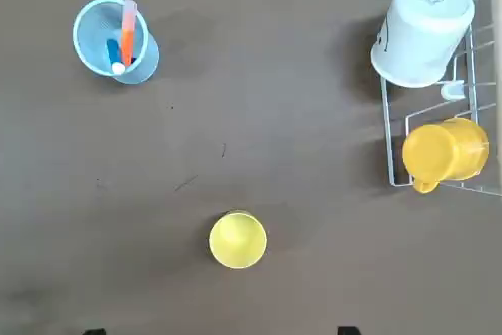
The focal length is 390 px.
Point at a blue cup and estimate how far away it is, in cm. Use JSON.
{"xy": [97, 24], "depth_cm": 48.7}
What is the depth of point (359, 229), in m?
0.60
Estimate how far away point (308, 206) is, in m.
0.59
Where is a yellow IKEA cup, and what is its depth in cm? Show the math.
Pixel: (449, 149)
Edge pixels: (405, 166), (486, 137)
Apparent size = sqrt((486 - 405)^2 + (166 - 137)^2) = 86 px
True size: about 9.7 cm
Distance from the camera = focal length * true size / apparent size = 390 * 9.7 / 86 = 44.0 cm
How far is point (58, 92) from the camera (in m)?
0.56
